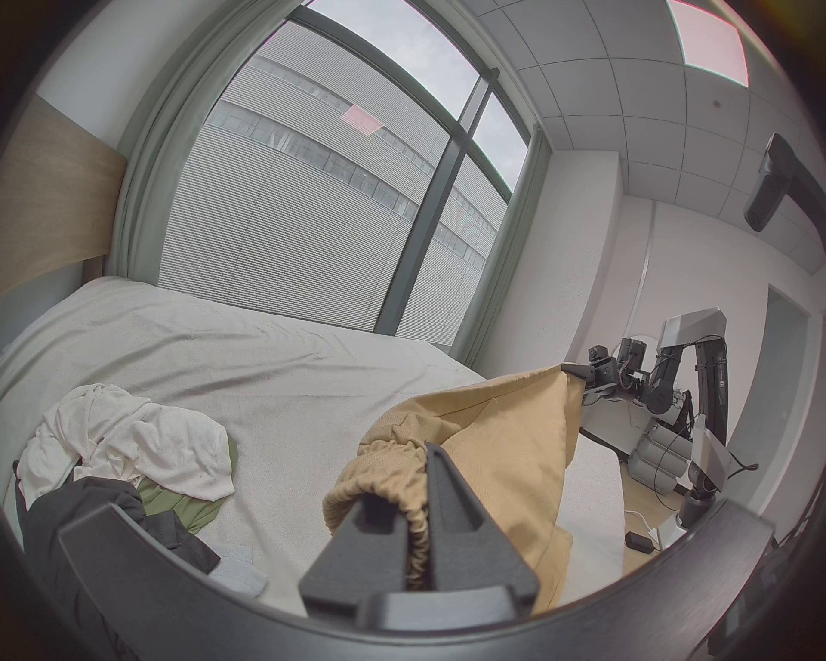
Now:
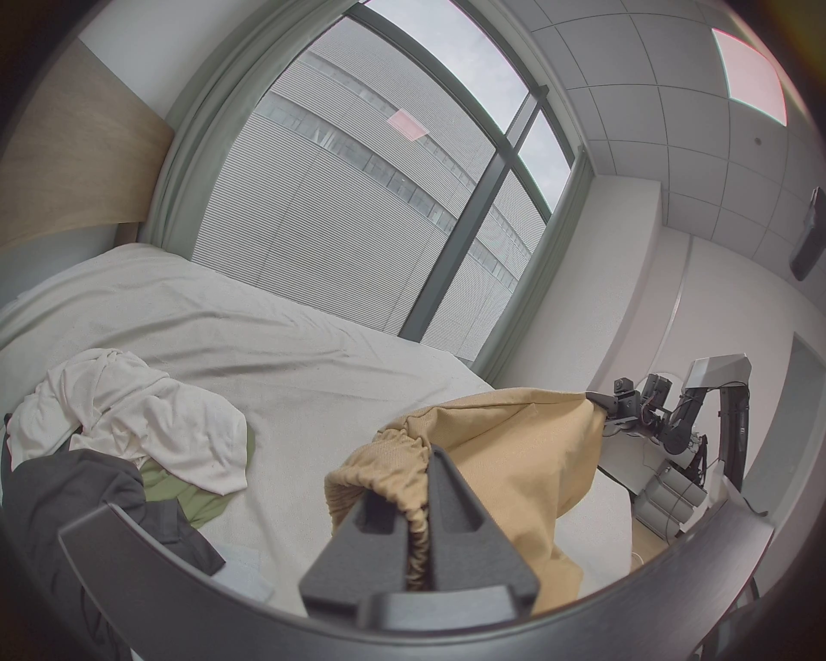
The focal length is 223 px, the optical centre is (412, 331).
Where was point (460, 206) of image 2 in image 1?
[422, 194]
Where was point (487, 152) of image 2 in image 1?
[442, 139]
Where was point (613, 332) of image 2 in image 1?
[585, 302]
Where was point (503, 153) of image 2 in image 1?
[457, 139]
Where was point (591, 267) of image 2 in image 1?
[558, 241]
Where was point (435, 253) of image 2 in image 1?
[401, 243]
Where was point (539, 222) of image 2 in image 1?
[500, 202]
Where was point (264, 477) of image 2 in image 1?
[249, 481]
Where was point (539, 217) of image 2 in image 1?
[500, 197]
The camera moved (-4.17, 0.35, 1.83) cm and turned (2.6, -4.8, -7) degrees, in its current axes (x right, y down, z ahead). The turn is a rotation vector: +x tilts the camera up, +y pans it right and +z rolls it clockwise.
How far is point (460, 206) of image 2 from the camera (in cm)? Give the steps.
Match in image 1: (422, 194)
Lens distortion: too large to triangulate
Depth by eye ≈ 142.6 cm
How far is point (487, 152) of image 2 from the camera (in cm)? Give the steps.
Match in image 1: (442, 139)
Lens distortion: too large to triangulate
Depth by eye ≈ 133.3 cm
